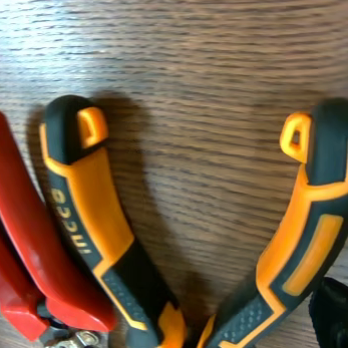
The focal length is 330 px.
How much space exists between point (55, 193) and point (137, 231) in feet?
0.125

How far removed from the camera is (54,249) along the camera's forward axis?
121 millimetres

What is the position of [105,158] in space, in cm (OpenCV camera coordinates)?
(-2.2, -0.5, 10.4)

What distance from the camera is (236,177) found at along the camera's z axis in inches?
4.03

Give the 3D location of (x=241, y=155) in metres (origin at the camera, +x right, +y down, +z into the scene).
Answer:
(0.020, -0.005, 0.099)

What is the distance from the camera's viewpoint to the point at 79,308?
0.124 m

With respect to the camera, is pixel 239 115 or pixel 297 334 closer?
pixel 239 115

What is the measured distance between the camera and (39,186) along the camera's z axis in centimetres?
12.6

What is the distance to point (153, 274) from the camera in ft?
0.371

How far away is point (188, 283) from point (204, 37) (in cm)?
8.5

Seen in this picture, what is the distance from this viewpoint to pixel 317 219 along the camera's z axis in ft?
0.263

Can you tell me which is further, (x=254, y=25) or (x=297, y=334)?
(x=297, y=334)

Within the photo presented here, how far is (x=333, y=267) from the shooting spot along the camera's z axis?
4.13 inches

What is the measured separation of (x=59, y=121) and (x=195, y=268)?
0.071 metres

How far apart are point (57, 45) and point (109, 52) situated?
0.019 metres

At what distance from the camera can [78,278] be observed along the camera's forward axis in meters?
0.127

